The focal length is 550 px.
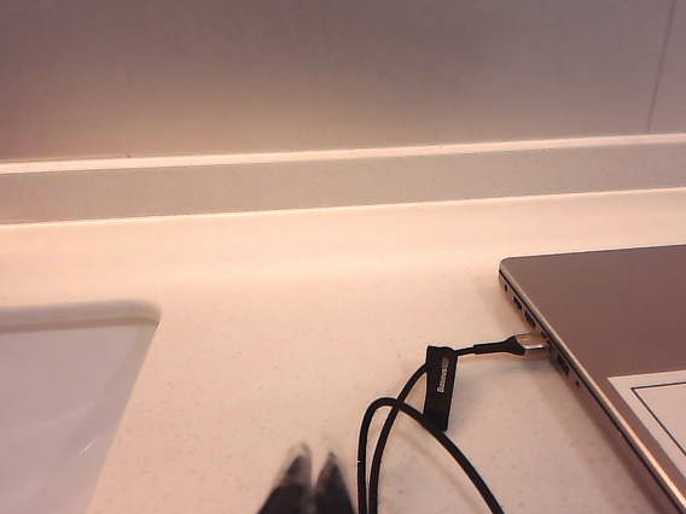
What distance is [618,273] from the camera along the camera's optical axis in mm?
346

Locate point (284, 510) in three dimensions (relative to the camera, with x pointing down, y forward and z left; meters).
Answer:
(0.037, 0.081, 0.008)

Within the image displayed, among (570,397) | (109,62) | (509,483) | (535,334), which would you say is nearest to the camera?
(509,483)

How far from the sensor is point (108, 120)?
48.7cm

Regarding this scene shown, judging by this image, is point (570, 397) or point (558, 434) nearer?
point (558, 434)

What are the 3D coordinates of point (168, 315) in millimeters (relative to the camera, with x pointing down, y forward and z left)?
(38, 361, 113)

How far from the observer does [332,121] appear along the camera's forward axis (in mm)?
501

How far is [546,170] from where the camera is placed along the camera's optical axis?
1.717ft

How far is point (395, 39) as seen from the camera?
47.2 cm

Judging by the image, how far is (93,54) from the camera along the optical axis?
46.1 cm

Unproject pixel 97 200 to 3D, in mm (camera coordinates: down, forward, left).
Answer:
(-50, 502, 219)

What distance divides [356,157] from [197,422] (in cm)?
30.2

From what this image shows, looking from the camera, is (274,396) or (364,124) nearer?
(274,396)

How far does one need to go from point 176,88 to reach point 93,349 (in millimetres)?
243

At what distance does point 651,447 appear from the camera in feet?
0.71

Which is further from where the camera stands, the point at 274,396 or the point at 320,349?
the point at 320,349

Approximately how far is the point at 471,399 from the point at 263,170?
0.30m

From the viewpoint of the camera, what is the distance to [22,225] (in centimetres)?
50.5

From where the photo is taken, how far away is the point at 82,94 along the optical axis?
0.48m

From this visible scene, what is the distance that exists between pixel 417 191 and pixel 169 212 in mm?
231

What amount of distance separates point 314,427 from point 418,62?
13.58 inches

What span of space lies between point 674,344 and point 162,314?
301mm

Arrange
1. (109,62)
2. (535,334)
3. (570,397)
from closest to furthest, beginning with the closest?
(570,397) → (535,334) → (109,62)
